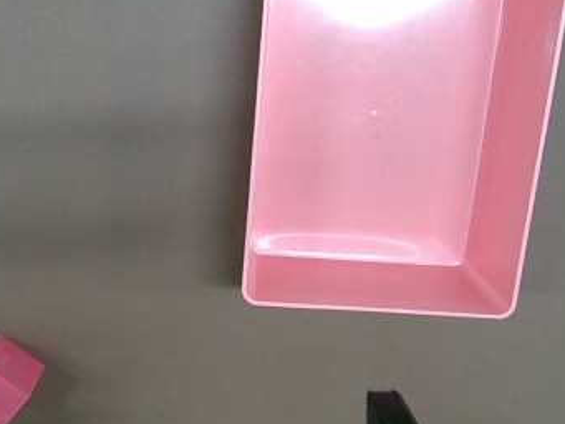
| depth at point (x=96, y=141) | 614 mm |
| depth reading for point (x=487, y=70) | 625 mm |
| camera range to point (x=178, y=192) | 636 mm |
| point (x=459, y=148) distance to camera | 646 mm |
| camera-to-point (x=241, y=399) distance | 711 mm |
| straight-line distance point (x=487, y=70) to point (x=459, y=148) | 79 mm |
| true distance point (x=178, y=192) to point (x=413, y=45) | 268 mm |
